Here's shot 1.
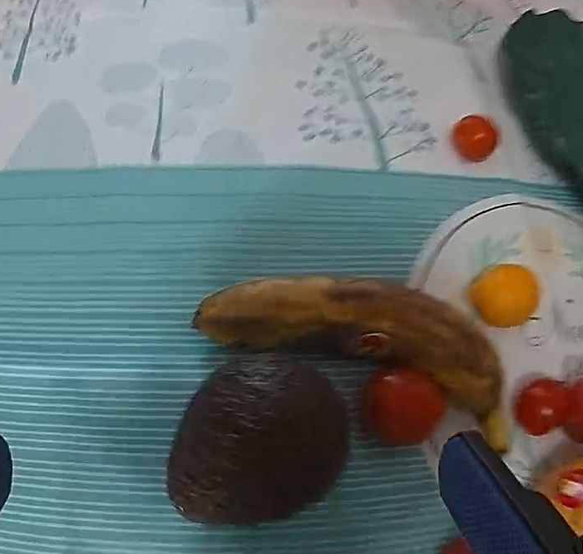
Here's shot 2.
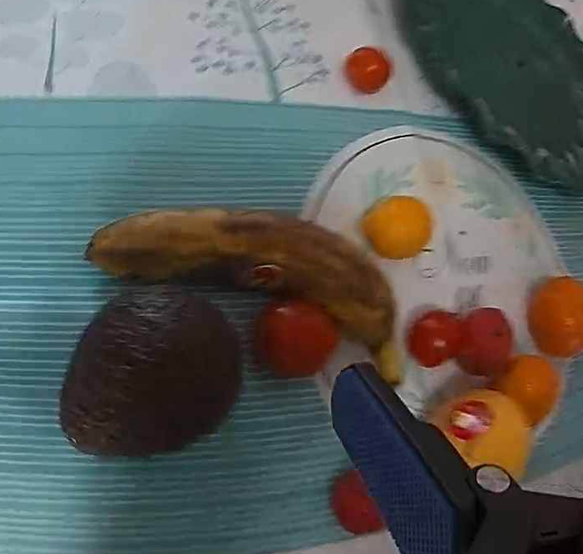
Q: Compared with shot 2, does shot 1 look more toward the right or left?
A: left
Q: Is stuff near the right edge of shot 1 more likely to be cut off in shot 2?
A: no
